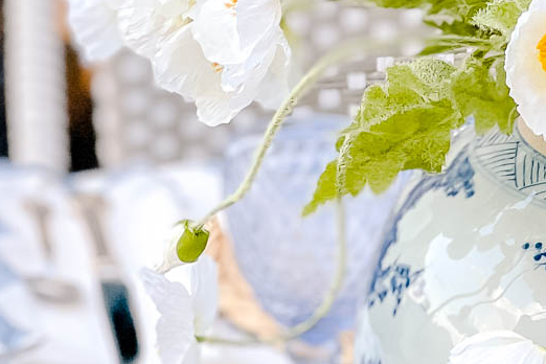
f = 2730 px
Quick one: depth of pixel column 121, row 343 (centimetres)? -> Around 148 cm.
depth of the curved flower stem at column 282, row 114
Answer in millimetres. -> Maybe 986 mm.
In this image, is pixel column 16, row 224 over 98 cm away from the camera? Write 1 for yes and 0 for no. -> 1
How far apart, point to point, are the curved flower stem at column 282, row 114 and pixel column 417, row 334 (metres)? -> approx 0.13 m
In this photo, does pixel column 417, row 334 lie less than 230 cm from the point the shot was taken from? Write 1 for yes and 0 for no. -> 1
